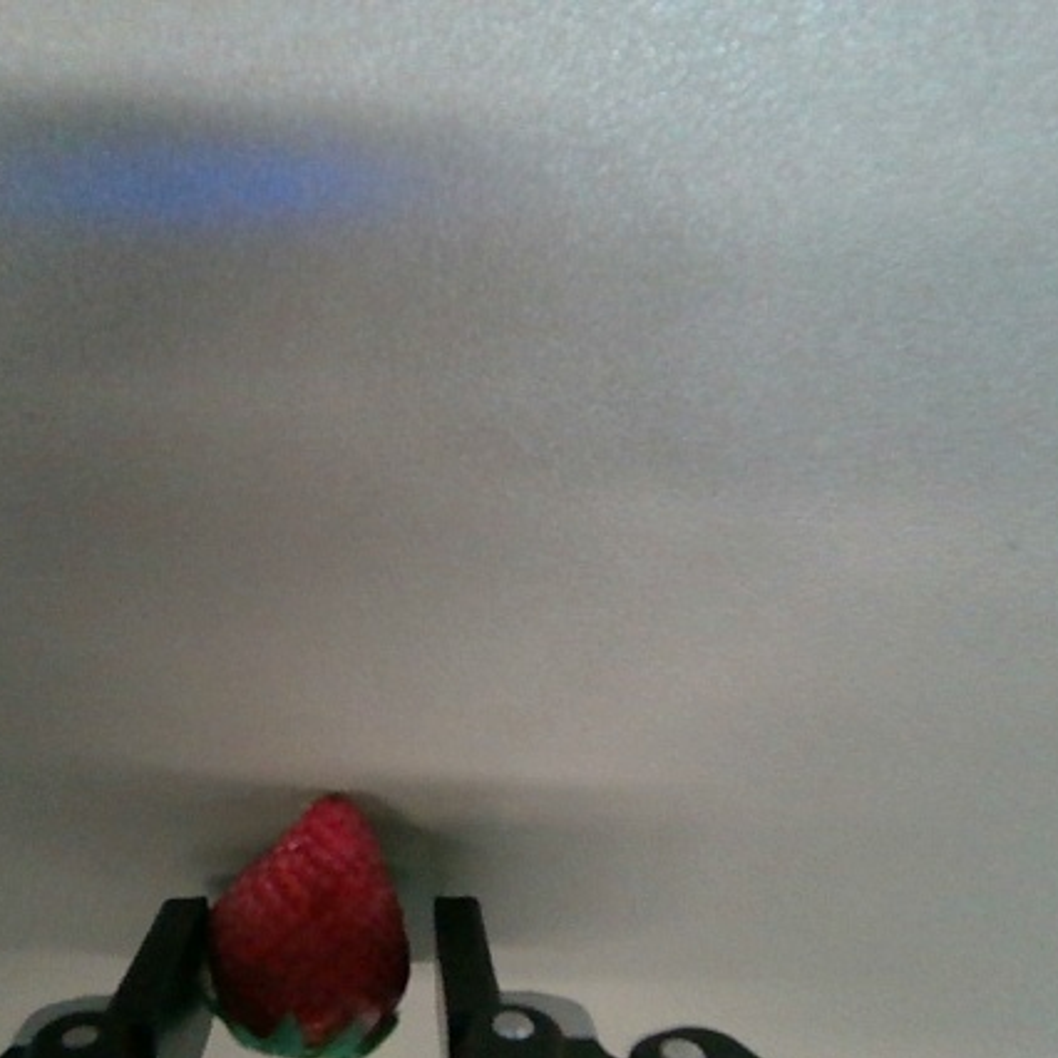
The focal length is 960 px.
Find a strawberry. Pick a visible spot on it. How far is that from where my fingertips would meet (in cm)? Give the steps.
Where the fingertips would meet: pixel (323, 949), depth ~ 16.4 cm
Strawberry: pixel (306, 930), depth ~ 13.8 cm
Forward = object depth - fingertip depth = 13.8 - 16.4 = -2.6 cm
Right of the fingertips ~ -0.1 cm
Down from the fingertips ~ -1.2 cm
Total distance = sqrt(forward**2 + right**2 + down**2) = sqrt((-2.6)**2 + (-0.1)**2 + (-1.2)**2) = 2.9 cm
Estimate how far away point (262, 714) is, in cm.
14.6
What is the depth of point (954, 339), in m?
0.120
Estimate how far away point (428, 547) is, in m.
0.133
